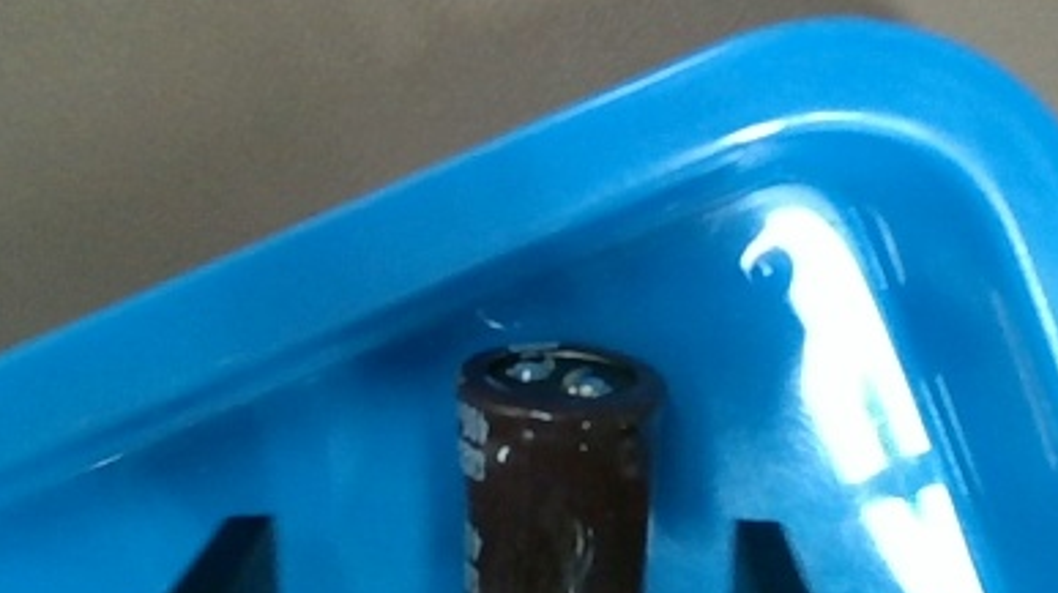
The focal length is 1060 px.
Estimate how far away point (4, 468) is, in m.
0.14
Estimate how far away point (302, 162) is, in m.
0.16
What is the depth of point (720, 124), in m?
0.13
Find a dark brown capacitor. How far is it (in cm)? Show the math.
Pixel: (556, 586)
Edges: (468, 583), (643, 588)
Apparent size = √((643 − 468)² + (588 − 583)²) = 175 px
Physical size ≈ 2.4 cm
Distance = focal length × physical size ÷ apparent size = 1060 × 2.4 ÷ 175 = 14.5 cm
